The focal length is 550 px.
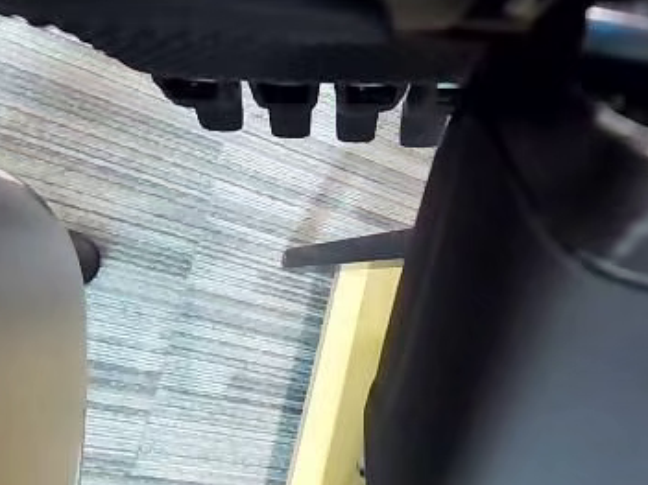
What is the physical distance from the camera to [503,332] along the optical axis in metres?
0.044

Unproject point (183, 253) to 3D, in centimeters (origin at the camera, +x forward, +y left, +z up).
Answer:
(56.2, 14.2, -1.0)

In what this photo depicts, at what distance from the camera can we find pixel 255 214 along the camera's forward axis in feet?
1.938

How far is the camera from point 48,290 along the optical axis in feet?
0.371

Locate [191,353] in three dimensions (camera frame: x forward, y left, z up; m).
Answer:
(0.567, 0.134, -0.111)

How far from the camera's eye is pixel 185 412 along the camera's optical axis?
0.566 metres

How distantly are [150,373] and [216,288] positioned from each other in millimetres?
102

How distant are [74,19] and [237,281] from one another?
1.753 feet

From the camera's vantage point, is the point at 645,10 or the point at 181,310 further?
the point at 181,310

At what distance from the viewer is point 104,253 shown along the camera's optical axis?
0.533 meters

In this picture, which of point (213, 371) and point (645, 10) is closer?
point (645, 10)

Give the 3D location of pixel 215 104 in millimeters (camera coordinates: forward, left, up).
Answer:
(103, 21, 26)

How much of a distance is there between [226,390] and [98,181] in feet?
0.804

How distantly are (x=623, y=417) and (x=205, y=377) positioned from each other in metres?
0.562

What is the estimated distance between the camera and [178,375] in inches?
22.15

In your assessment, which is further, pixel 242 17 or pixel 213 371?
pixel 213 371

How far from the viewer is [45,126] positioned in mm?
511

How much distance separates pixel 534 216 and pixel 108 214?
1.778 ft

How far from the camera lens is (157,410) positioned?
556 millimetres

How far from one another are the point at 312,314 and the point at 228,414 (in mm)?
134

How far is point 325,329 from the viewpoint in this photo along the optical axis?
0.530 metres
